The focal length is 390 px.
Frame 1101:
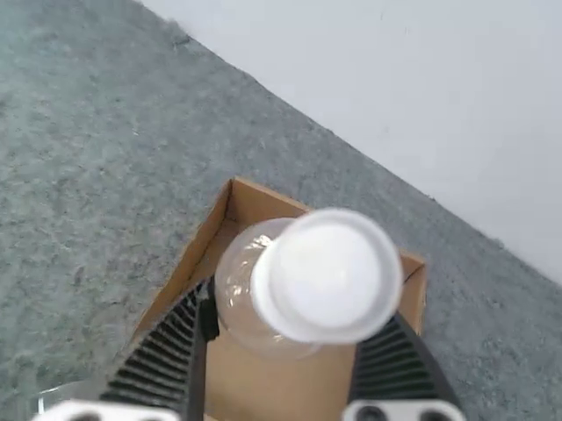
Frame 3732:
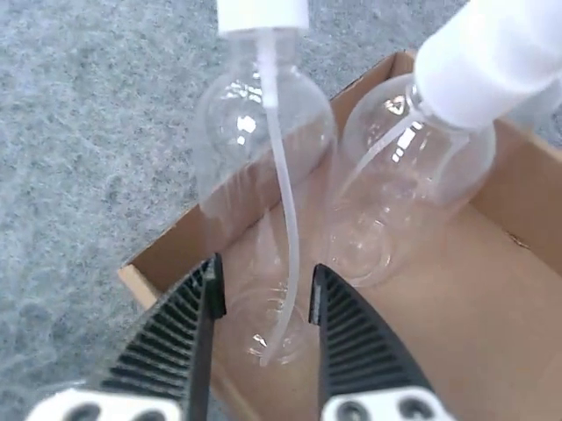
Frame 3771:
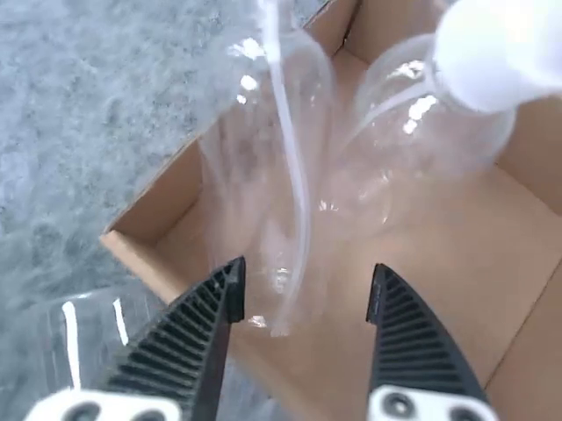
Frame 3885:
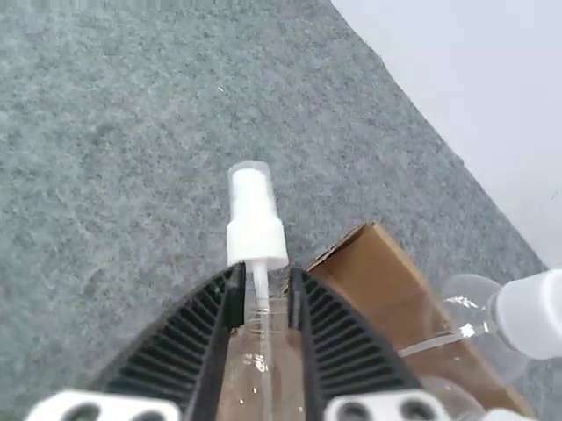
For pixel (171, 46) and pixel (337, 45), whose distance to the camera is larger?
pixel (337, 45)
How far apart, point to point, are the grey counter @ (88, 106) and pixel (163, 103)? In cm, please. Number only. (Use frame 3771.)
3.3
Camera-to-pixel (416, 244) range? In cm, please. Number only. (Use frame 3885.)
26.7
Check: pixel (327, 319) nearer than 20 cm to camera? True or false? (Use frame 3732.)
True.
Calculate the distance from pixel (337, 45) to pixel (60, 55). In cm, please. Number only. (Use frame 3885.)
20.0
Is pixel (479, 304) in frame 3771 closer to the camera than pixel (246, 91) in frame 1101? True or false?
True.
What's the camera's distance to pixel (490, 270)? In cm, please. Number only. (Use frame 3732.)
19.4
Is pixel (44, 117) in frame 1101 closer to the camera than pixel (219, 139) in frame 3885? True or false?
False.
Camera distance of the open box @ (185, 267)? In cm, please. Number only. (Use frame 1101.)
28.9
